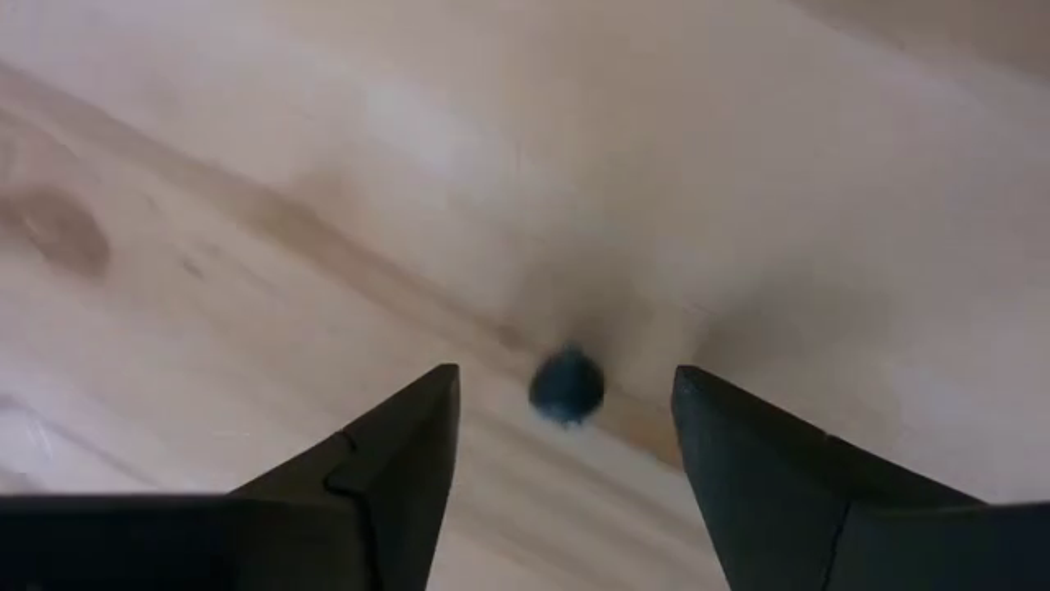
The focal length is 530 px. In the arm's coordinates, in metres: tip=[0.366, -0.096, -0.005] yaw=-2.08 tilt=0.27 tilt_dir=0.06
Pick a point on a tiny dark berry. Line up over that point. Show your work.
Tiny dark berry: at (570, 389)
Where the gripper would land: (578, 393)
Offset right in the image ≈ -0.002 m
Offset up in the image ≈ 0.001 m
Image right, in the arm's axes = (cos(yaw), sin(yaw)) = (cos(-2.08), sin(-2.08)) = (-0.487, -0.873)
Image up, in the arm's axes = (-sin(yaw), cos(yaw)) = (0.873, -0.487)
Move = offset right × image right + offset up × image up = -0.002 × (-0.487, -0.873) + 0.001 × (0.873, -0.487) = (0.002, 0.001) m
Target = tip + move = (0.366, -0.096) + (0.002, 0.001) = (0.368, -0.095) m
Length of the move = √(0.002² + 0.001²) = 0.002 m
Lined up before the move (within 0.02 m)? 0.002 < 0.02, so yes
